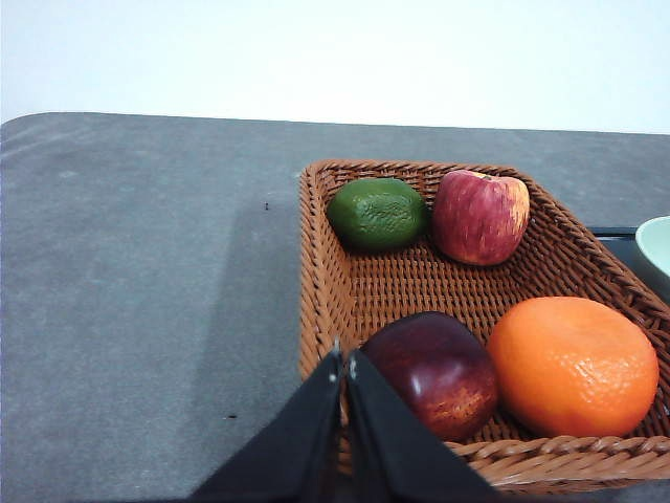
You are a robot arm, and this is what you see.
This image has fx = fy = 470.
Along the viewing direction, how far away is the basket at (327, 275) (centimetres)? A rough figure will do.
About 27 centimeters
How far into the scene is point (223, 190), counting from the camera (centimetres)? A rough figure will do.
About 50 centimeters
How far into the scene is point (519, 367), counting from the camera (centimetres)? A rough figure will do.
About 22 centimeters
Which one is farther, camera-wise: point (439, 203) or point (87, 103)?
Point (87, 103)
